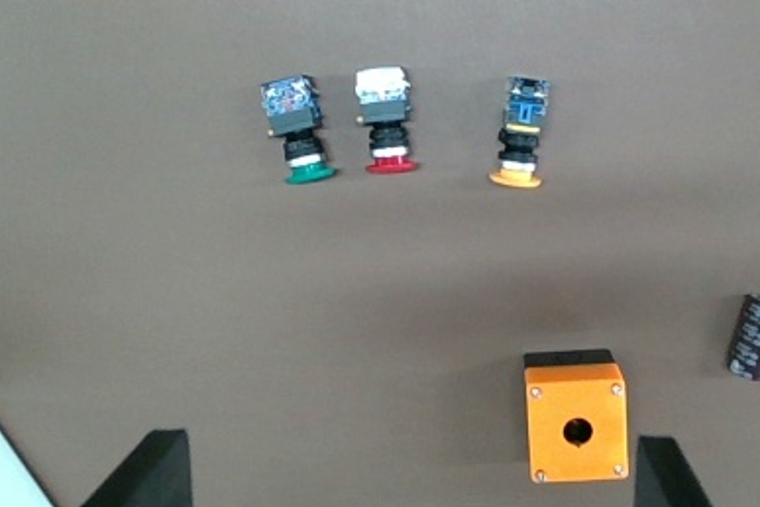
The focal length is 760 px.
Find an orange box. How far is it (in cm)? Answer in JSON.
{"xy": [576, 390], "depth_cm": 55.5}
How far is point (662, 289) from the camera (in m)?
0.605
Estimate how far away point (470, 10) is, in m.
0.576
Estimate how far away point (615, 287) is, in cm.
60.6
